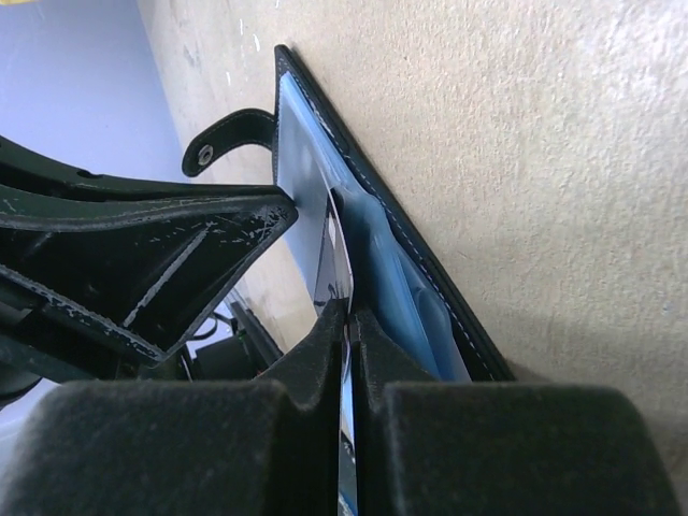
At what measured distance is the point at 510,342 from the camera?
0.321ft

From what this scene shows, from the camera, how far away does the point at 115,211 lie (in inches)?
5.73

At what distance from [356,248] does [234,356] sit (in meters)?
0.35

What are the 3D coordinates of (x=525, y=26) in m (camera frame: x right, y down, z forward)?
(0.029, -0.039, 0.069)

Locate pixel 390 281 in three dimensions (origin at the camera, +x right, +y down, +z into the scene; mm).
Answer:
(12, 5, 124)

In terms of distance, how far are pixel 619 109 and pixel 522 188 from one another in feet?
0.07

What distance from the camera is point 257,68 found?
19.9 cm

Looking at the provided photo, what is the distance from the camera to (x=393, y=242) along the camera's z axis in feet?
0.41

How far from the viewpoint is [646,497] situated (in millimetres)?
29

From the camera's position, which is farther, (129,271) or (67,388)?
(129,271)

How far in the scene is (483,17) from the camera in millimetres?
76

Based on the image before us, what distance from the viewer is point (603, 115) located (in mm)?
62

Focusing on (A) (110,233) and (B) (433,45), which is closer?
(B) (433,45)

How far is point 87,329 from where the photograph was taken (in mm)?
153

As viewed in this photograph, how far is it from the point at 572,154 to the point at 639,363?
0.04 metres

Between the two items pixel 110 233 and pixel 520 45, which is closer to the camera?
pixel 520 45

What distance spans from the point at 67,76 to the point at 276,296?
487 mm
